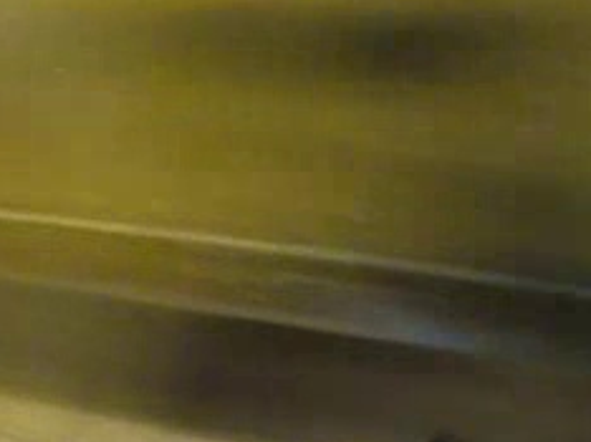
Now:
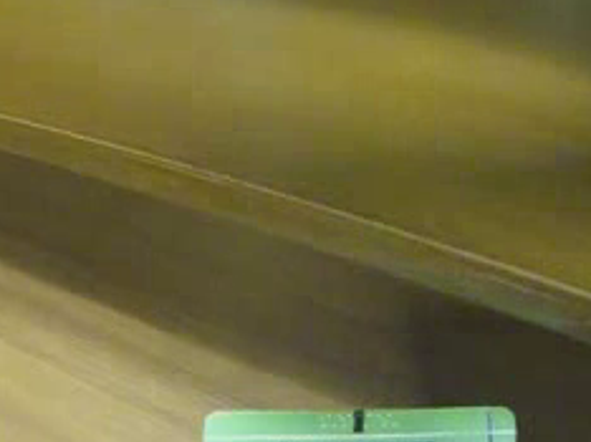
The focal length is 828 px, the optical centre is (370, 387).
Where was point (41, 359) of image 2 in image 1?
out of view
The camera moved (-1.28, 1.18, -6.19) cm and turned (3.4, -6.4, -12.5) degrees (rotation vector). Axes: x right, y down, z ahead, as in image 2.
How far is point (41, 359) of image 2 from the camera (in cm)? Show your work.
In image 1: out of view, so can't triangulate
Depth by eye ≈ 26.9 cm
